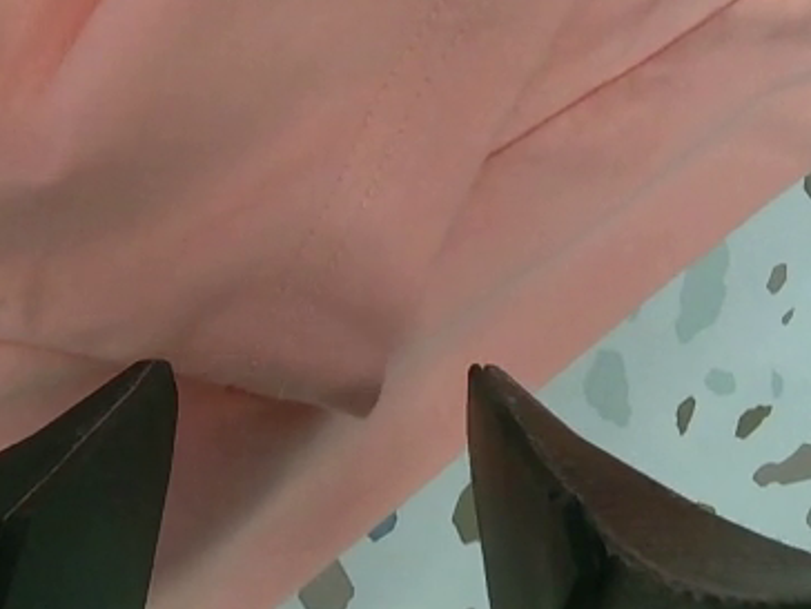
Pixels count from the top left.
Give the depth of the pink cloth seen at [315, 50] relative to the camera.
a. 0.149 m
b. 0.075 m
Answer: a
